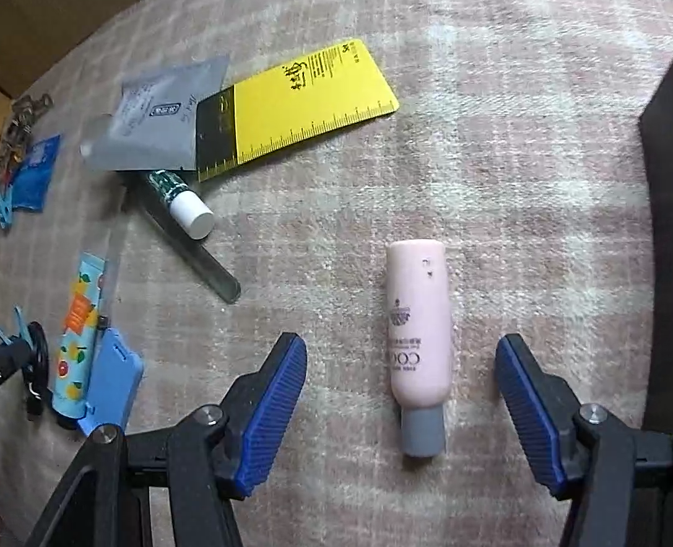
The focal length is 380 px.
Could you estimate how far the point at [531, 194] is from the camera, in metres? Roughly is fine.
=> 0.12
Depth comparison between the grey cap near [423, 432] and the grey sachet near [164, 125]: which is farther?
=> grey sachet
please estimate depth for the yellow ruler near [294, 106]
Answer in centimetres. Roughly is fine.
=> 16
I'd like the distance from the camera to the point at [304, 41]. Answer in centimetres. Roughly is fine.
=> 17
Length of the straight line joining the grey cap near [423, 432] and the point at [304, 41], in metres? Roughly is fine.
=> 0.19
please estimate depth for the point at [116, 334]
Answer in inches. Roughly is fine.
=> 7
